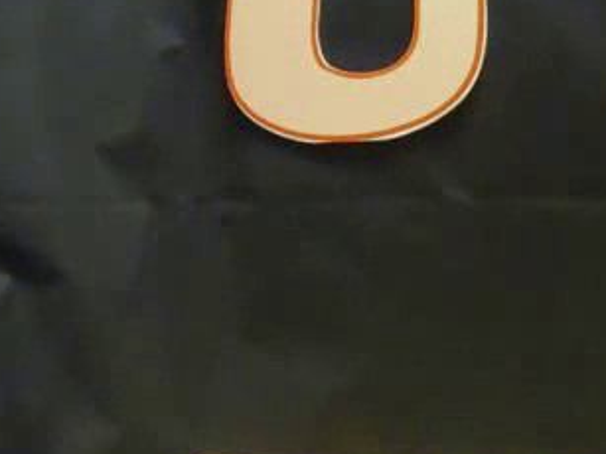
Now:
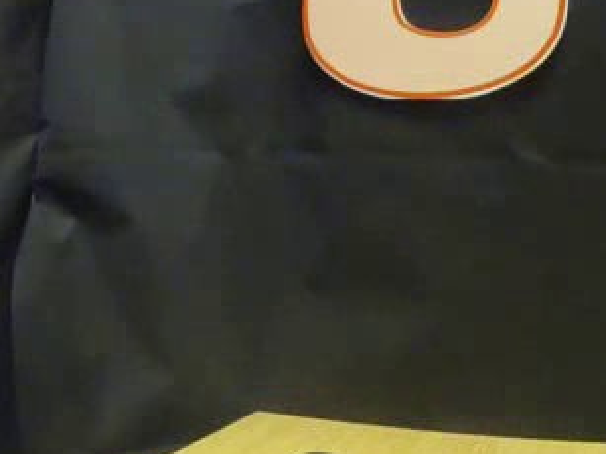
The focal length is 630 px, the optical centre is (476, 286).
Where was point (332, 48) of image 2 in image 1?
[254, 93]
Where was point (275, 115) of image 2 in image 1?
[202, 162]
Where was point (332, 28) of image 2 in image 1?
[254, 73]
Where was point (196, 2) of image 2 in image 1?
[119, 50]
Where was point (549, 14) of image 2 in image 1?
[468, 49]
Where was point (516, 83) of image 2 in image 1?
[437, 122]
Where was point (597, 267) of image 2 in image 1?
[527, 301]
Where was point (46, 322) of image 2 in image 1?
out of view
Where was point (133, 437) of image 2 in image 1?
out of view
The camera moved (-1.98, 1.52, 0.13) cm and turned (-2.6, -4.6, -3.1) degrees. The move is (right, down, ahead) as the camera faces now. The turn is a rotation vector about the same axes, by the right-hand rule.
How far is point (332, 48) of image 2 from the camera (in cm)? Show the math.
Same point in image 1: (254, 93)
Lens distortion: too large to triangulate
Estimated depth ≈ 59.9 cm
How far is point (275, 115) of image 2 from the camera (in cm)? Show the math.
Same point in image 1: (202, 162)
Lens distortion: too large to triangulate
Estimated depth ≈ 63.4 cm
